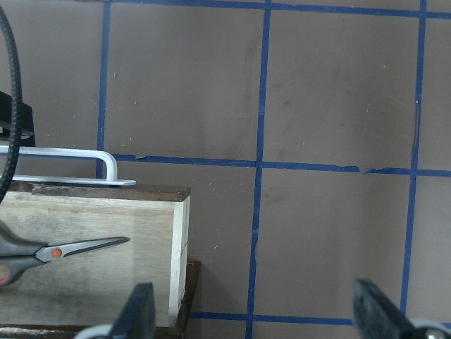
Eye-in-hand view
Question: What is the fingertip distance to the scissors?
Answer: roughly 28.7cm

